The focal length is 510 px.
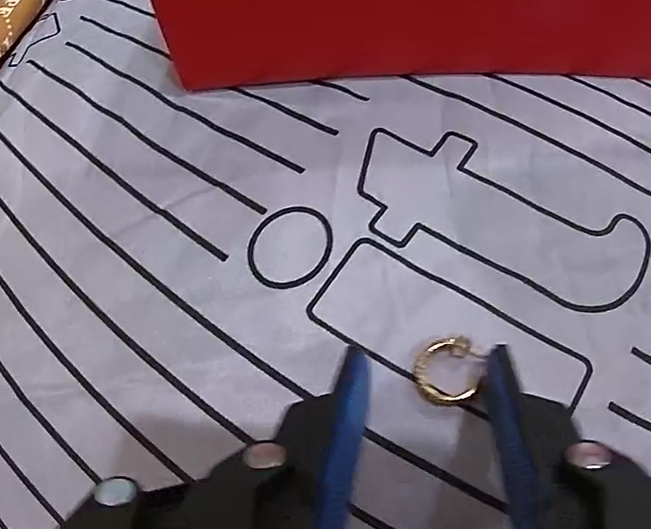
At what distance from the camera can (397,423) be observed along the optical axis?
0.12 metres

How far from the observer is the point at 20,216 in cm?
16.8

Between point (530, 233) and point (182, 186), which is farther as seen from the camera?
point (182, 186)

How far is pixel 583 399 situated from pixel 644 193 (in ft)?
0.25

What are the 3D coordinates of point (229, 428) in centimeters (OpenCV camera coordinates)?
(-2.6, 4.3, 12.8)

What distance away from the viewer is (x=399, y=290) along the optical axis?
14.0 cm

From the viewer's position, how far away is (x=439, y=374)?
0.13 meters

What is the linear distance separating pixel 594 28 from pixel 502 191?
0.07 m

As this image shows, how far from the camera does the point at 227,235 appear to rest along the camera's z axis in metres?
0.15

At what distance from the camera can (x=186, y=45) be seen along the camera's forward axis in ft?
0.54

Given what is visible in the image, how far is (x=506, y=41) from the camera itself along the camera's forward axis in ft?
0.52

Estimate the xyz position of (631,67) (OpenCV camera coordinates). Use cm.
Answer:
(11.8, -7.8, 16.2)

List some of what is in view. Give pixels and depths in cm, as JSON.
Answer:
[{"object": "red tray", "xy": [466, 37], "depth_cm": 15.9}, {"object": "striped grey sheet", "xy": [111, 318], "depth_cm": 14.6}]

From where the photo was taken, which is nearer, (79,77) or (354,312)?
(354,312)

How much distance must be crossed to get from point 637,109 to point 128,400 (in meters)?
0.20

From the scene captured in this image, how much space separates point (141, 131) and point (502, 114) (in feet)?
0.44

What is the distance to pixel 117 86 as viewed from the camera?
19.5 cm

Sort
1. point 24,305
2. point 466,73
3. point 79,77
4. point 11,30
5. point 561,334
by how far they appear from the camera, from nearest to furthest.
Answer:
point 561,334 → point 24,305 → point 466,73 → point 79,77 → point 11,30
